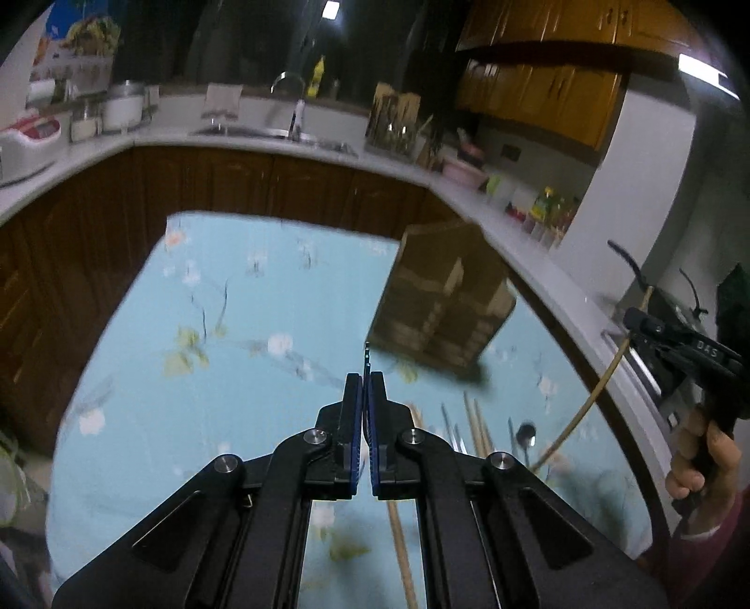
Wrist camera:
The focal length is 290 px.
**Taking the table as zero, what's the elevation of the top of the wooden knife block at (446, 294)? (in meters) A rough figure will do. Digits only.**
0.16

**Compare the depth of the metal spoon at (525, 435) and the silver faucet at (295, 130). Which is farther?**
silver faucet

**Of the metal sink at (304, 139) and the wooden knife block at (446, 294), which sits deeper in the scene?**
metal sink

